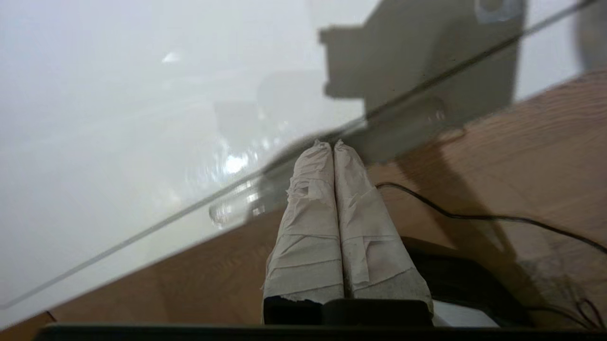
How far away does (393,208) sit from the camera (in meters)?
0.773

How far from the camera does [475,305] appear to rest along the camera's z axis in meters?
0.542
